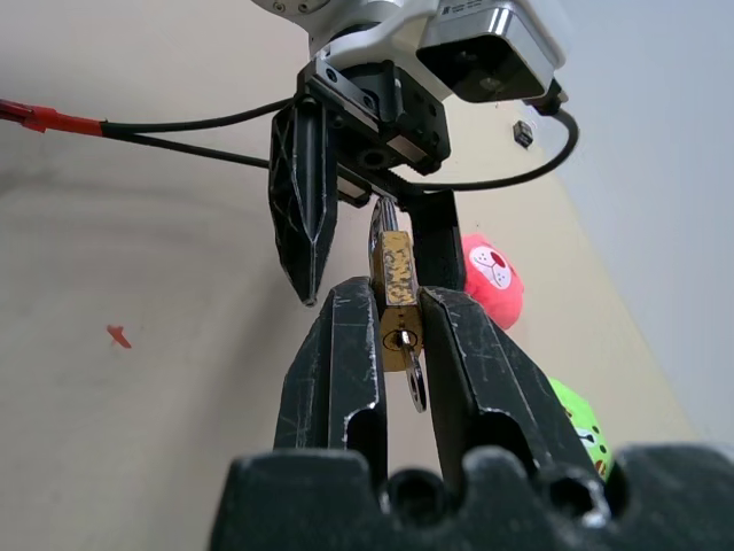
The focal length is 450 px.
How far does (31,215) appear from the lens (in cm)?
23.6

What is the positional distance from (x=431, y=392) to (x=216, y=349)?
19.4 cm

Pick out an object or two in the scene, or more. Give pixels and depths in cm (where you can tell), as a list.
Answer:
- brass padlock (396, 300): 9.7 cm
- key (413, 381)

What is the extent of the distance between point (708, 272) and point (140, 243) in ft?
1.943

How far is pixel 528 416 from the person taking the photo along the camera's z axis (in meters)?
0.062

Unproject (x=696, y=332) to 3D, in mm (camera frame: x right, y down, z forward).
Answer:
(385, 68, 520)

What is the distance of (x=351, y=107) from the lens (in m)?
0.176

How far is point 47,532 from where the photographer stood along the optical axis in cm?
17.4

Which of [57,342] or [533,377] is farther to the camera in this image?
[57,342]

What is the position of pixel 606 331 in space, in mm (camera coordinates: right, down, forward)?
(279, 66, 519)

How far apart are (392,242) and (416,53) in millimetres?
98

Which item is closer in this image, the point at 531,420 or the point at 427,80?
the point at 531,420

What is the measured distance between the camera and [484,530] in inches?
1.82

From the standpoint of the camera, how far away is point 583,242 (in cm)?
63.0

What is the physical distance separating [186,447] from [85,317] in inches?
3.22

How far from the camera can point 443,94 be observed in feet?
0.676

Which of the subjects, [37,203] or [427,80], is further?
[37,203]

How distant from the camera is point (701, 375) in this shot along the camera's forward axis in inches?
20.00
